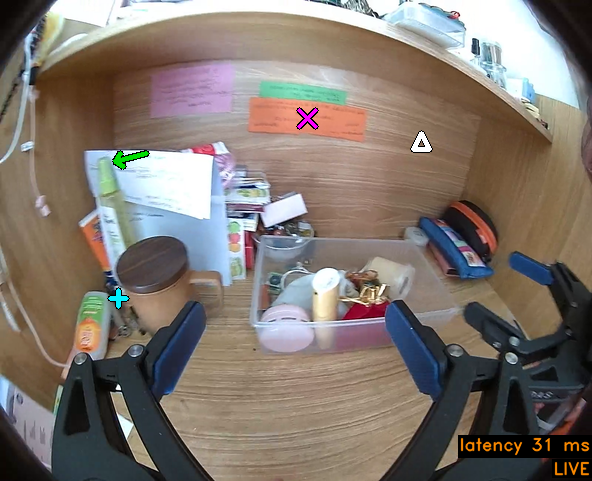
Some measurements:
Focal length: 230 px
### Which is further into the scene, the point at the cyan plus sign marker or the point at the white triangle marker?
The point at the white triangle marker is more distant.

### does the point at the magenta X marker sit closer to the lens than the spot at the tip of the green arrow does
nope

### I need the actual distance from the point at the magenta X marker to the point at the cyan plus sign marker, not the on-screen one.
About 43.8 cm, straight-line.

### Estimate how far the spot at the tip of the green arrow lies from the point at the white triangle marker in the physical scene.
My estimate is 52.9 cm.

